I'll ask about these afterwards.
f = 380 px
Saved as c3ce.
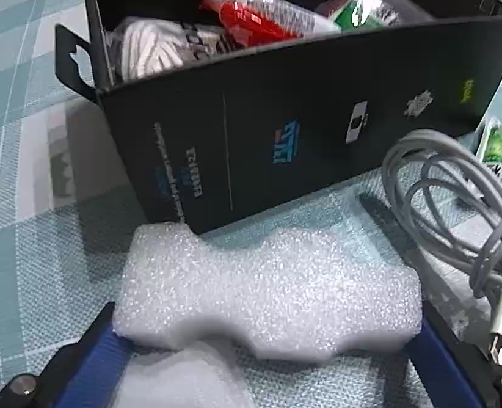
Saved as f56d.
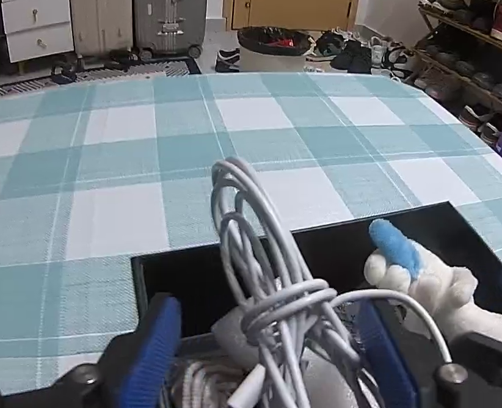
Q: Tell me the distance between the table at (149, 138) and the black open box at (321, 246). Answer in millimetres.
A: roughly 242 mm
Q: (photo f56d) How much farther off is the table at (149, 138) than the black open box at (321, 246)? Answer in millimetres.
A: roughly 181 mm
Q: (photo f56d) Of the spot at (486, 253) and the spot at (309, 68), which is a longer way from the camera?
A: the spot at (309, 68)
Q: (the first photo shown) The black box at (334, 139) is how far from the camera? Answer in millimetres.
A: roughly 131 mm
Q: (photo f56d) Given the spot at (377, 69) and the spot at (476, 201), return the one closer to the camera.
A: the spot at (476, 201)
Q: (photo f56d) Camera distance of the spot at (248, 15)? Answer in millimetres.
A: roughly 2163 mm
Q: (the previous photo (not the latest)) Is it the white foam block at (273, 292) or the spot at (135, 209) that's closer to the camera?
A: the white foam block at (273, 292)
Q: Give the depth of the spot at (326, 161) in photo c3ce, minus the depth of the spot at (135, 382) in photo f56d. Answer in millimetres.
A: 66 mm
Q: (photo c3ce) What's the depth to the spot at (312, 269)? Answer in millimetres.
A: roughly 108 mm
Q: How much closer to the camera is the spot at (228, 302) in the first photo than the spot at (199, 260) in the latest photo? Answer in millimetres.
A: 58 mm
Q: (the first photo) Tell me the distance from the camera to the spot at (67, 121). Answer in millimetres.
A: roughly 184 mm
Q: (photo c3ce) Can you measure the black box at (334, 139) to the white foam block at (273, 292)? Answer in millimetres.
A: roughly 60 mm
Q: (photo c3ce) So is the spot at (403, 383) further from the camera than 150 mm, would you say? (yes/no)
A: no
